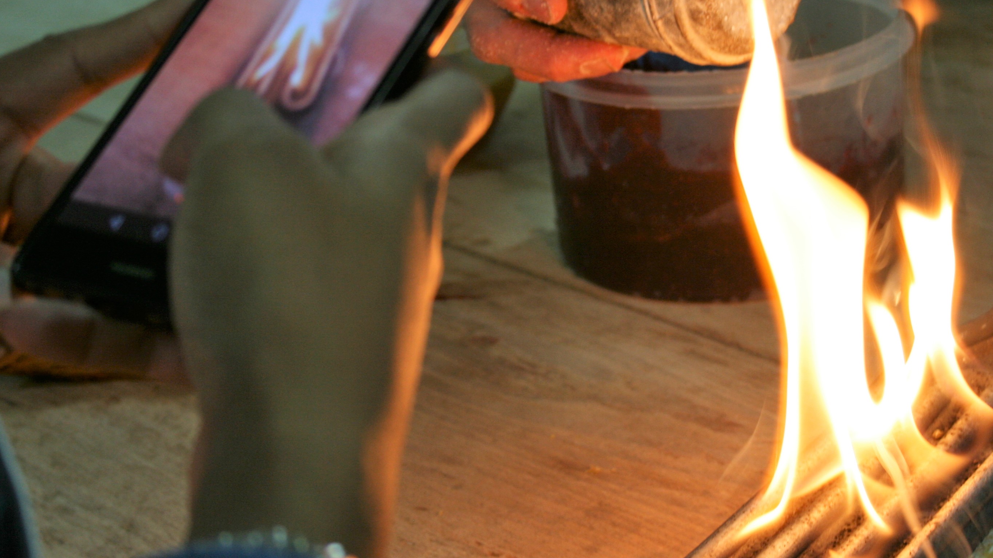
(1) Guess how far the plastic container rim is from the lens. [cm]
Solution: 89.8 cm
(2) Quick one: depth of the orange flame at (x=837, y=309) in cm?
Solution: 78.5 cm
(3) Please tell me the depth of the burning metal tool as seen from the camera. [cm]
Solution: 77.0 cm
